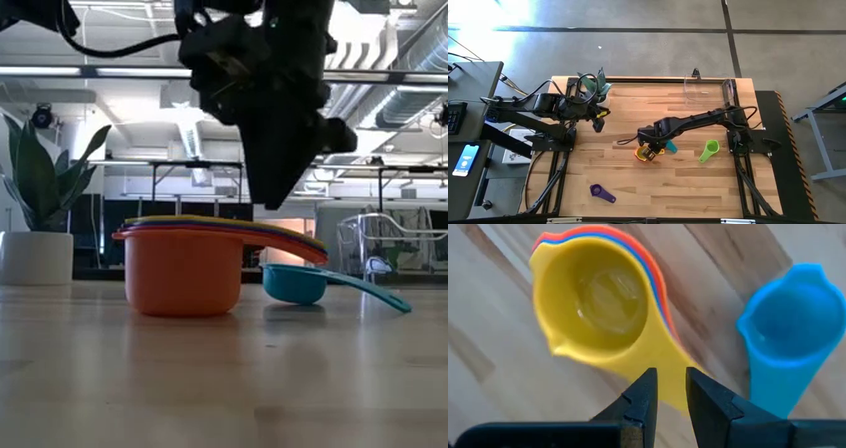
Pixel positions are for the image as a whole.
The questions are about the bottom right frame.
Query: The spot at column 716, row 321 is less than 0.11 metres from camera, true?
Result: no
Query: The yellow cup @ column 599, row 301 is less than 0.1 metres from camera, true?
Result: no
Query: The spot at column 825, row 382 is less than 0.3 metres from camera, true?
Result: yes
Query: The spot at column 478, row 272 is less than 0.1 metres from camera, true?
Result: no
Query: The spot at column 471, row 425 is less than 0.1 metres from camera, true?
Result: no
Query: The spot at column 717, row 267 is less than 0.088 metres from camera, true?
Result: no
